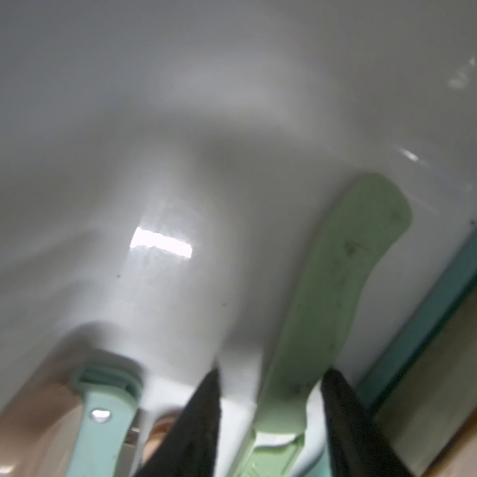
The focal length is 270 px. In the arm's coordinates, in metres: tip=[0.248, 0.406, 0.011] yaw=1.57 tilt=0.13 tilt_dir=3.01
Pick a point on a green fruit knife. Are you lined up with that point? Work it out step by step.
Green fruit knife: pixel (336, 281)
Where the gripper would land: (279, 387)
Offset right in the image ~ 0.016 m
Offset up in the image ~ 0.042 m
Image right, in the arm's axes = (cos(yaw), sin(yaw)) = (cos(1.57), sin(1.57)) = (0.001, 1.000)
Image up, in the arm's axes = (-sin(yaw), cos(yaw)) = (-1.000, 0.001)
Move = offset right * image right + offset up * image up = 0.016 * (0.001, 1.000) + 0.042 * (-1.000, 0.001) = (-0.042, 0.016) m
New position = tip + move = (0.248, 0.406) + (-0.042, 0.016) = (0.206, 0.422) m
Length of the move = sqrt((-0.042)**2 + 0.016**2) = 0.045 m
Lined up (within 0.02 m)? 0.045 >= 0.02, so no
